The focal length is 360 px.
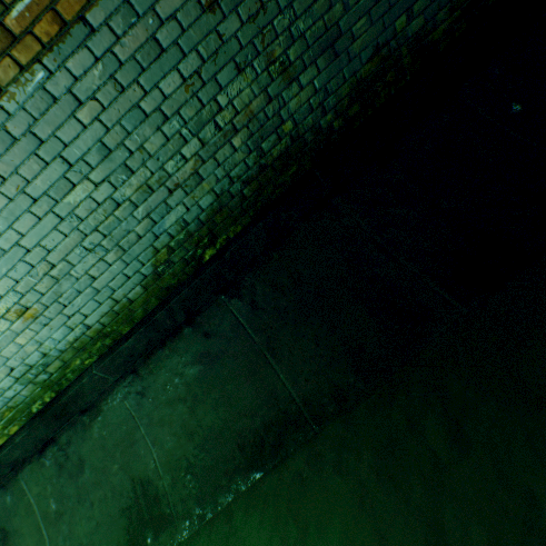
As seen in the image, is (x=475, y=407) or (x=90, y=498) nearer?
(x=475, y=407)

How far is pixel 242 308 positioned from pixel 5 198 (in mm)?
1769

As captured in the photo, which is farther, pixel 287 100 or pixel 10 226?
pixel 287 100

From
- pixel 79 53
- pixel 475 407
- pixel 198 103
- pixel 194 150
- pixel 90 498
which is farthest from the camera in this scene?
pixel 90 498

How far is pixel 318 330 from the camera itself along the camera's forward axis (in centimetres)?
273

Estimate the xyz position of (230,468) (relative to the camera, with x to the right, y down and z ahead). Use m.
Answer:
(-0.31, 1.43, 2.51)

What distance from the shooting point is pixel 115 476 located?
2.88 metres

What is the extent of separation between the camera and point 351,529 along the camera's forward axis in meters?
2.08

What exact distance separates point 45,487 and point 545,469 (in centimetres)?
376

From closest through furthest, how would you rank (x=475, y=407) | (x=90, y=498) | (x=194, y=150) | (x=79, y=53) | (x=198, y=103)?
(x=79, y=53), (x=475, y=407), (x=198, y=103), (x=194, y=150), (x=90, y=498)

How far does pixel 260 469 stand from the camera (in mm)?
2415

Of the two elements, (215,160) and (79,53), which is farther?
(215,160)

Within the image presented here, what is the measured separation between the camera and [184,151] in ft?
7.96

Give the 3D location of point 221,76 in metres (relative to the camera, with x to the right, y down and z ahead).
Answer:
(-0.33, -1.23, 2.28)

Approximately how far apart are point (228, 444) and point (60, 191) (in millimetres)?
2095

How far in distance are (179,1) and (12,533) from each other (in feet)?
14.2

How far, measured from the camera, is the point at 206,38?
2130mm

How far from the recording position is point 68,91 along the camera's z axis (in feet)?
6.41

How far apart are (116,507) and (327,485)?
178cm

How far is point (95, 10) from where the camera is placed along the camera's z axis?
1.83 meters

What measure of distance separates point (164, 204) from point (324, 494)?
225cm

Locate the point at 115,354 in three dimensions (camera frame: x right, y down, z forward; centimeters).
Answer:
(-135, 70, 296)

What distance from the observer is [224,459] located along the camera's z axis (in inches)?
101
